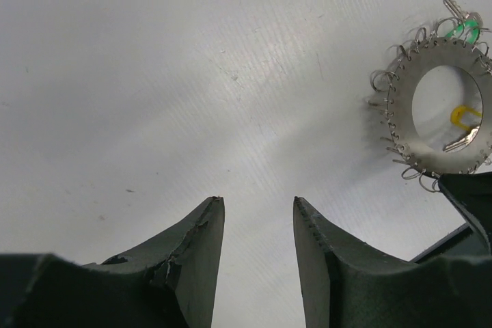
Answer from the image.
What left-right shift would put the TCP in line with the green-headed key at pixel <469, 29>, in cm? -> right by 20.8 cm
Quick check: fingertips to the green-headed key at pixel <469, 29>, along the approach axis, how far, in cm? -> roughly 21.1 cm
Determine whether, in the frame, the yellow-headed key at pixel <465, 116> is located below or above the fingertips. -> above
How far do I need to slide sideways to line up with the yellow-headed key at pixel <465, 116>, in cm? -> right by 22.4 cm
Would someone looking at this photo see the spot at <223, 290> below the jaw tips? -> yes
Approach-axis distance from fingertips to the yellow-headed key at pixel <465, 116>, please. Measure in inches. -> roughly 6.6 in
